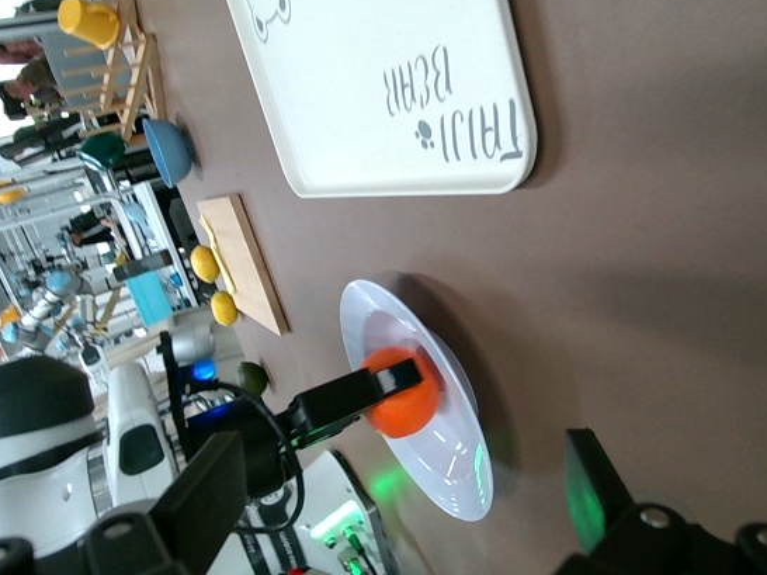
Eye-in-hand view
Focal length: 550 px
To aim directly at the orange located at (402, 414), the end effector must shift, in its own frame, down.
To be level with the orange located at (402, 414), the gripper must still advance 27.3 cm.
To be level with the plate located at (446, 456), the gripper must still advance 29.9 cm.
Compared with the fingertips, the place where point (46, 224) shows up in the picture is higher.
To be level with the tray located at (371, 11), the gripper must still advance 21.4 cm.
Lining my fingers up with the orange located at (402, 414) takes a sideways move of 1.9 cm to the left.
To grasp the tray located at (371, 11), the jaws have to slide left.
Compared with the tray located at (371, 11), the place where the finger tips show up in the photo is lower.
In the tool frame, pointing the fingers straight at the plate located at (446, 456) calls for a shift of 1.8 cm to the right and 16.8 cm down.
